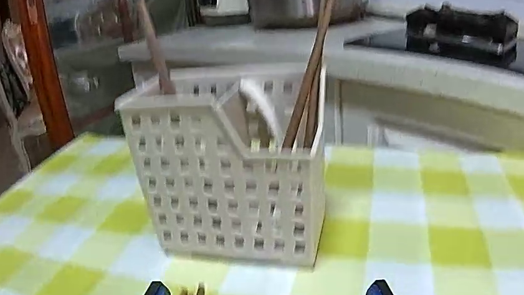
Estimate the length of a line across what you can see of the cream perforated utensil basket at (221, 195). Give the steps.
True size ≈ 16.3 cm
Edges: (219, 257), (220, 68)
Size in the image = sqrt((220 - 219)^2 + (257 - 68)^2) = 189 px
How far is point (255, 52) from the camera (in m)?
0.718
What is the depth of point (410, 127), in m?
0.590
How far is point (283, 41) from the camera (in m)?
0.761
